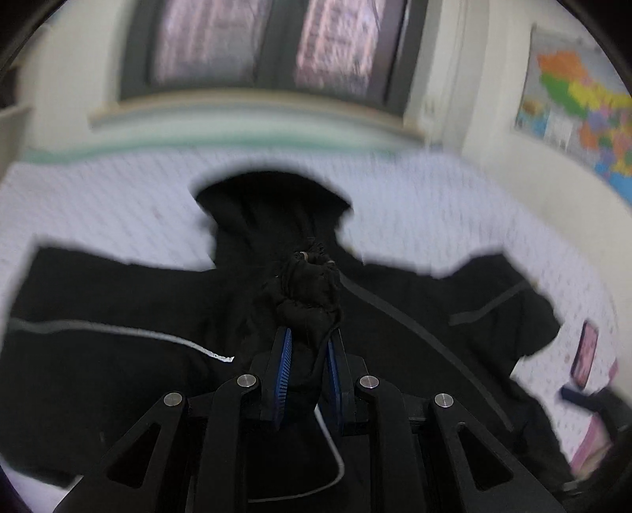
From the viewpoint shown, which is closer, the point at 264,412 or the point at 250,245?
the point at 264,412

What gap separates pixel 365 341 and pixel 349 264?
0.429 feet

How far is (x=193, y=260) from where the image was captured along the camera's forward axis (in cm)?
32.8

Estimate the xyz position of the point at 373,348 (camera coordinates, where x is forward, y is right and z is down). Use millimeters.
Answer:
(236, 62, 81)

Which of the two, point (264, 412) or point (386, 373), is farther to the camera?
point (386, 373)

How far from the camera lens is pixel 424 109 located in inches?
36.49

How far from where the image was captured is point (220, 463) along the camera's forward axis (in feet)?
0.137

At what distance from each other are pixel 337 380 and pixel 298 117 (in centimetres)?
95.4

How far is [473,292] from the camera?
0.321 m

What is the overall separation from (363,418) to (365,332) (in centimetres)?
19.2

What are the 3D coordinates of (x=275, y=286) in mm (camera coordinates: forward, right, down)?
(125, -19, 9)

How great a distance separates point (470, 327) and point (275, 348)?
29.5 cm

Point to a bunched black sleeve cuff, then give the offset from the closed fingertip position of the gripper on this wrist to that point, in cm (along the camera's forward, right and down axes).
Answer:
(308, 287), offset (-1.4, -0.1, -2.6)

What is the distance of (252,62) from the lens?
71.6cm

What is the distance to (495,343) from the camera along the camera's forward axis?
24.9 cm

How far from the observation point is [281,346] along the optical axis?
0.095 metres

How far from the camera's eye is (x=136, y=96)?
61.2 cm

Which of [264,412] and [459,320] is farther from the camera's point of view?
[459,320]
